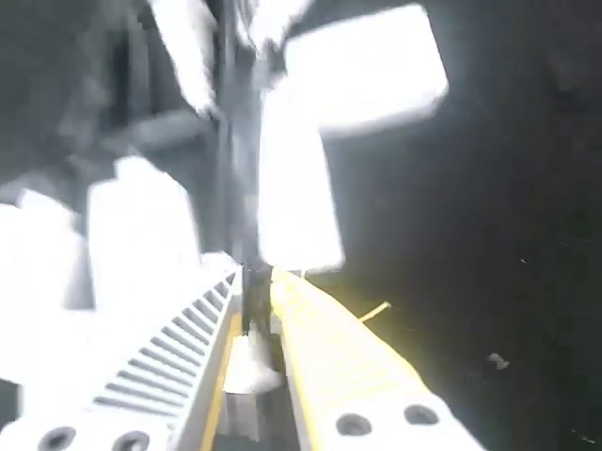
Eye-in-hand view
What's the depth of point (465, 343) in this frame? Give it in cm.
15.1 cm
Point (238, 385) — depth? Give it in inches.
5.0 in
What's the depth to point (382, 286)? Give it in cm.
15.4 cm
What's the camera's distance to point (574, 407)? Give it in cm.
14.6 cm
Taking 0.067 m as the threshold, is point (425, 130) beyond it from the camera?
yes
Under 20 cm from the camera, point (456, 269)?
yes
